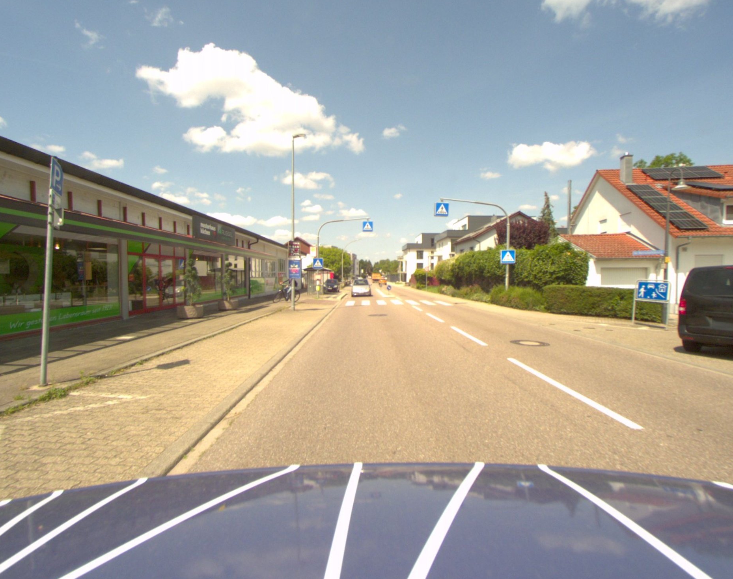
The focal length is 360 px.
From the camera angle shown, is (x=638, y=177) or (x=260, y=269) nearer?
(x=638, y=177)

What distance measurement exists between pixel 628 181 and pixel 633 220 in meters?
2.81

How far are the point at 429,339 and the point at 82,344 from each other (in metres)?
8.50

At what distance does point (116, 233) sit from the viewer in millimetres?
8750

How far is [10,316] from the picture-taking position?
831 centimetres

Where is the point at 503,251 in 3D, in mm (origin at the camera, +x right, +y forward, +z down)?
(7780, 20528, -2156)

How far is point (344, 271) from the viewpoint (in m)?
69.6

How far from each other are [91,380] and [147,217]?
10016 mm

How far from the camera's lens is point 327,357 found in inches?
307

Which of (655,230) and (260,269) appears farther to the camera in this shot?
(260,269)

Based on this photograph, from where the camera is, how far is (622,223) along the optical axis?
2085 cm

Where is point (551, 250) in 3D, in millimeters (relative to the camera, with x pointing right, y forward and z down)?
(8604, 16905, -1827)

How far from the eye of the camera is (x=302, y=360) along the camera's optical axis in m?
7.55

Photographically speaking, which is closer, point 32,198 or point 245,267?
point 32,198

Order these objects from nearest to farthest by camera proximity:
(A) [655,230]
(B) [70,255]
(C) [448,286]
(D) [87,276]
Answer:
(B) [70,255] → (D) [87,276] → (A) [655,230] → (C) [448,286]

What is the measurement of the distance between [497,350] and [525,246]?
22477mm

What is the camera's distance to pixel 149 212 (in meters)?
13.2

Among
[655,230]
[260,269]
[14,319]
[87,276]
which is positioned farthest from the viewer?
[260,269]

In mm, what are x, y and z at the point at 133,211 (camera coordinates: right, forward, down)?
(-8366, 12654, -2811)

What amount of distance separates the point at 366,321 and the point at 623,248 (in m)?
14.4

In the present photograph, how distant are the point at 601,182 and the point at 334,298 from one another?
19.2m

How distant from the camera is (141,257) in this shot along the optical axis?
514 inches

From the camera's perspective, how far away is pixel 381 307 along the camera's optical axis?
65.3 ft
